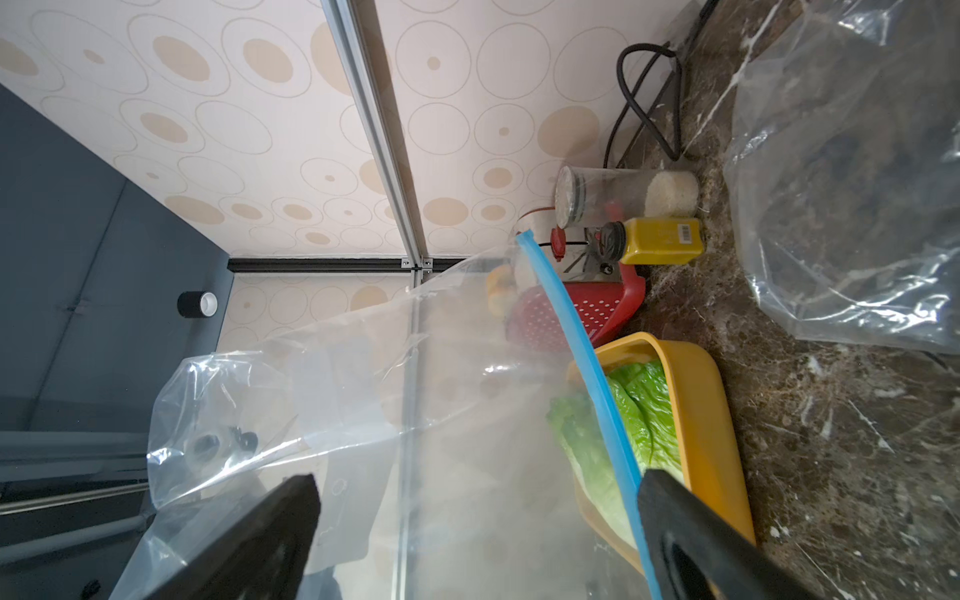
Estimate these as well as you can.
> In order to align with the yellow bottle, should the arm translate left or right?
right
